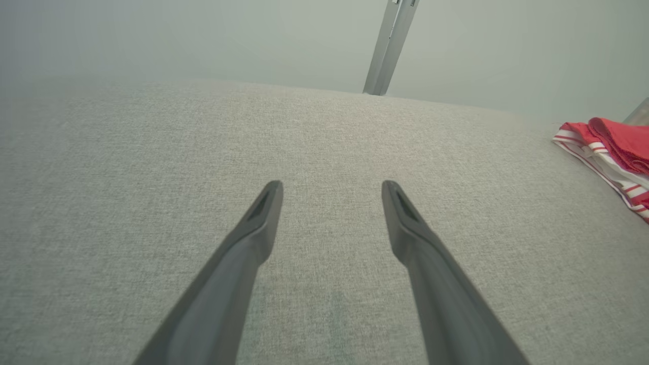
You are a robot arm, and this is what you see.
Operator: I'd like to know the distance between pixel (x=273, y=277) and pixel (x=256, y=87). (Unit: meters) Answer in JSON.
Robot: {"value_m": 0.283}
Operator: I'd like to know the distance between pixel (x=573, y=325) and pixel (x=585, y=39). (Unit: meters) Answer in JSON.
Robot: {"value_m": 0.956}
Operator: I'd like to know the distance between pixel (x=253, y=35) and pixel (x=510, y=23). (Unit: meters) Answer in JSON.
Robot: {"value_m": 0.671}
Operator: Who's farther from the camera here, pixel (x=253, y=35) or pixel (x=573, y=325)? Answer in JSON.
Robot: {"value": "pixel (x=253, y=35)"}
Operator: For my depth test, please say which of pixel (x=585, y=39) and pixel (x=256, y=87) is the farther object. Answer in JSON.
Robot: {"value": "pixel (x=585, y=39)"}
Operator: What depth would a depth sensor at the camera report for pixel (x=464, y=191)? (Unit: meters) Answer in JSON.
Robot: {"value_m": 0.240}
